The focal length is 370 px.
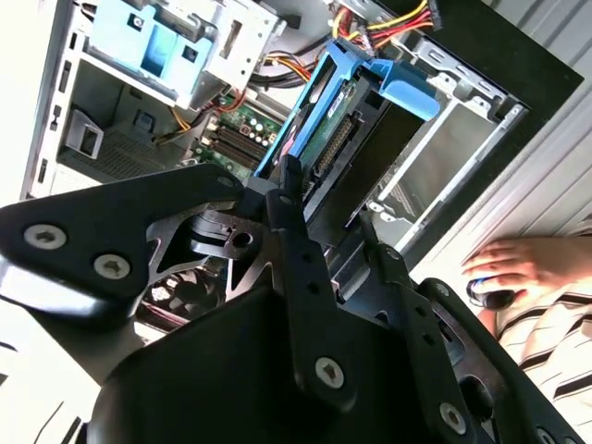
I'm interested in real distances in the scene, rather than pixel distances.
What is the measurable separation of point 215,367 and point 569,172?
56.9 cm

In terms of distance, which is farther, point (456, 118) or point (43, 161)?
point (456, 118)

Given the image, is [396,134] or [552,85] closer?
[396,134]

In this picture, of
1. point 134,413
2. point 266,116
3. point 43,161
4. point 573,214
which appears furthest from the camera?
point 573,214

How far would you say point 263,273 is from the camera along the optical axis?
0.318 feet

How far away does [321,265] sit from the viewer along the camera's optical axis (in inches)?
3.64

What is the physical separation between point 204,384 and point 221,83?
0.38 metres

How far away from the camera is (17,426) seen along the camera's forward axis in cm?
128.7

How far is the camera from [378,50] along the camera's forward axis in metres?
0.27

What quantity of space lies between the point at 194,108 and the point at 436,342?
0.28m

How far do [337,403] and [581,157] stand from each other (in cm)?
56.0

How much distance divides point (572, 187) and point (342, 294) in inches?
20.03

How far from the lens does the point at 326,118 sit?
15.7 centimetres

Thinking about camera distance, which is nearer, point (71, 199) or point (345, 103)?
point (71, 199)

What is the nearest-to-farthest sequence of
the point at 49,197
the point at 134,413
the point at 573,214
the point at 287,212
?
1. the point at 134,413
2. the point at 49,197
3. the point at 287,212
4. the point at 573,214

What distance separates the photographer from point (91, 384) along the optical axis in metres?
0.06

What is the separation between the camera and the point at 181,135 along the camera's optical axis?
449 mm

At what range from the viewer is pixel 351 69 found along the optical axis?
5.84 inches

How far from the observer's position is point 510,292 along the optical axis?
1.704 ft

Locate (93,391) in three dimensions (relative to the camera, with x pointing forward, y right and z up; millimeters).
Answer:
(61, -34, -29)

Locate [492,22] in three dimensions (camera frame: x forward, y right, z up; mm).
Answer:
(251, 137, 137)

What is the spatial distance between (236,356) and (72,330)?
0.098ft

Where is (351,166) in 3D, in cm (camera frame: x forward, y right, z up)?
(14.0, 2.2, 2.1)
